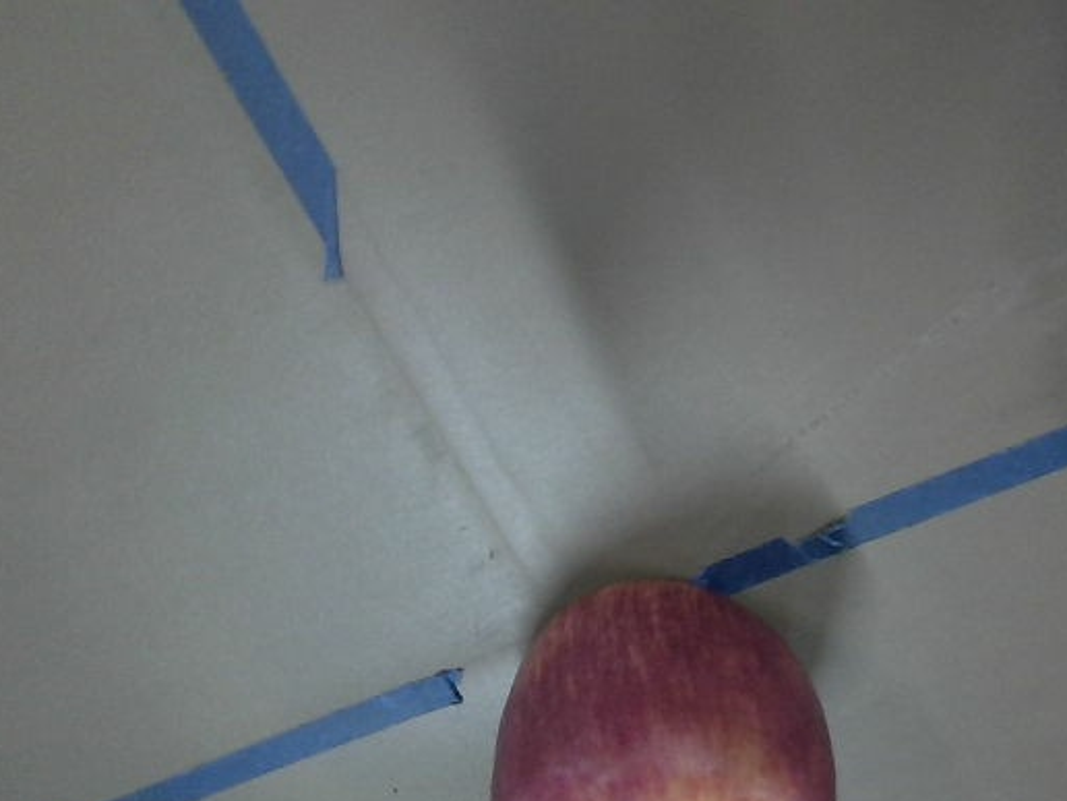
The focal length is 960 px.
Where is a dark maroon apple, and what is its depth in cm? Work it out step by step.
Pixel: (662, 785)
Edge pixels: (493, 781), (832, 781)
Span in the image = 832 − 493 = 339 px
Real span ≈ 6.8 cm
Depth = focal length × real span / span in the image = 960 × 6.8 / 339 = 19.3 cm
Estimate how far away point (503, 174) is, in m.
0.186
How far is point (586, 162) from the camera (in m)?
0.185
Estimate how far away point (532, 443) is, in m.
0.212
